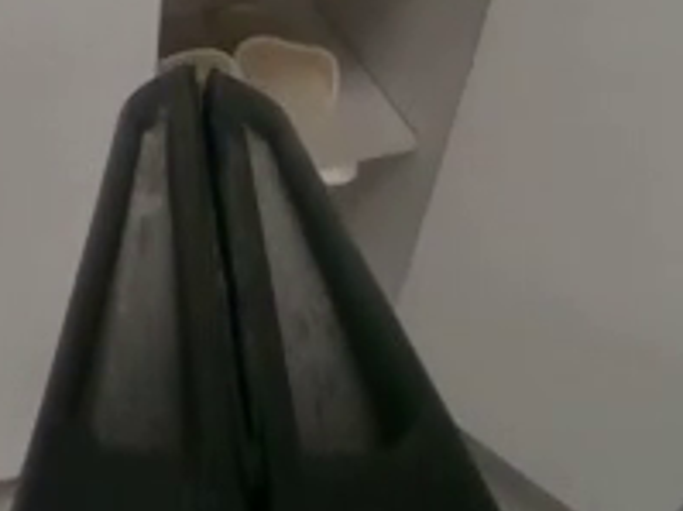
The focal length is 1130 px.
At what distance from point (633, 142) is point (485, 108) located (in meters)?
0.10

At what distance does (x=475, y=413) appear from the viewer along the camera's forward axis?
0.94 meters

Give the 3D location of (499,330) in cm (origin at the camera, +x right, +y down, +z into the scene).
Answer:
(11.0, 5.4, 87.4)

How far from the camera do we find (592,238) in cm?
77.9

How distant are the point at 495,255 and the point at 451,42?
154 millimetres

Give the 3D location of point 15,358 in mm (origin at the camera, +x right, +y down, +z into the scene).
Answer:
(-222, 71, 747)

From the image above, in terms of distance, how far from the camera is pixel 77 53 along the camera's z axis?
0.58 m

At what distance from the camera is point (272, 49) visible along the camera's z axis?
2.833 feet

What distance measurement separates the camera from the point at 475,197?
32.40 inches

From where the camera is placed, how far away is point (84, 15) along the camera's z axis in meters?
0.57

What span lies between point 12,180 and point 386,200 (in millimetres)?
385

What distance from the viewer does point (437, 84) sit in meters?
0.83

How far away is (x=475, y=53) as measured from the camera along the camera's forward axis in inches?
30.97

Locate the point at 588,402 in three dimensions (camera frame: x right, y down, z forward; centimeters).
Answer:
(16.8, 10.2, 85.7)

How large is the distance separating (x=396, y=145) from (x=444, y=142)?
0.04m

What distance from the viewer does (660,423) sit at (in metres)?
0.82
